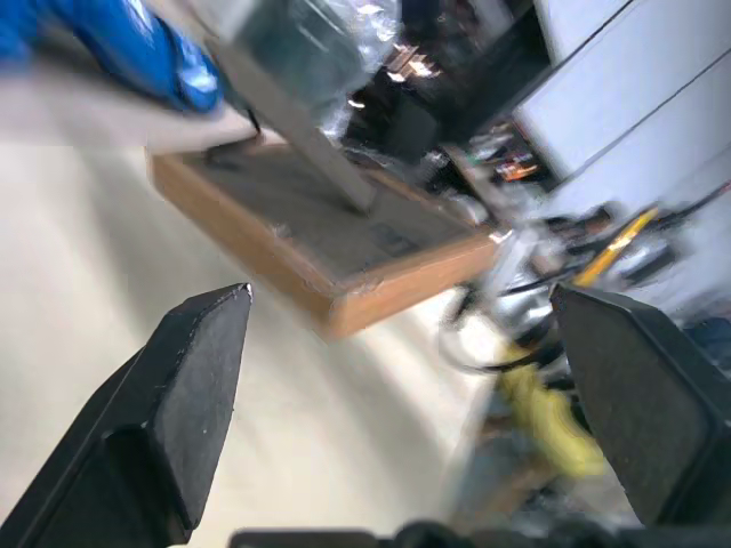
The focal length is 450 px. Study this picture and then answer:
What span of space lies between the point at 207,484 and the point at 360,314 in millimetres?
135

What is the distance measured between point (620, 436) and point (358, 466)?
254 mm

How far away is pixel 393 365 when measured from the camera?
0.419m

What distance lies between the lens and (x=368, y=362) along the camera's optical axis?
0.394 m

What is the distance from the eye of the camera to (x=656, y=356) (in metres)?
0.070

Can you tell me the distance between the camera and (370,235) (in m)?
0.261

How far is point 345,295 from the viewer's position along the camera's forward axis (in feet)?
0.637

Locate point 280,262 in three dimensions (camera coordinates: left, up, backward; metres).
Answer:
(0.040, 0.006, -0.211)

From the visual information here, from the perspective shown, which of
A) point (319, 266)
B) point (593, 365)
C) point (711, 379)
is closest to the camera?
point (711, 379)

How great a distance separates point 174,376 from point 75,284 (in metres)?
0.224

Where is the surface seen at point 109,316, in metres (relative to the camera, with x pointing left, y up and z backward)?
(0.142, -0.023, -0.248)

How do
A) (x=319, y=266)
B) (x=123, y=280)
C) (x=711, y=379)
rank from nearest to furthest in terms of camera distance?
(x=711, y=379), (x=319, y=266), (x=123, y=280)

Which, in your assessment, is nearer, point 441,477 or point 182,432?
point 182,432

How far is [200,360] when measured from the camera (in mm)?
75

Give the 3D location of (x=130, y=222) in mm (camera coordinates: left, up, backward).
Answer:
(161, 36, -307)

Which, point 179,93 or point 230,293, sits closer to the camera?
point 230,293

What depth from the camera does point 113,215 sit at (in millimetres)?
301

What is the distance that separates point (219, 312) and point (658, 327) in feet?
0.255

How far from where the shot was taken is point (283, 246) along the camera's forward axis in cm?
21.6

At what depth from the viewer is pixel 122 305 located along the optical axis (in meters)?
0.258

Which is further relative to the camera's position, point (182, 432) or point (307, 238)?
point (307, 238)
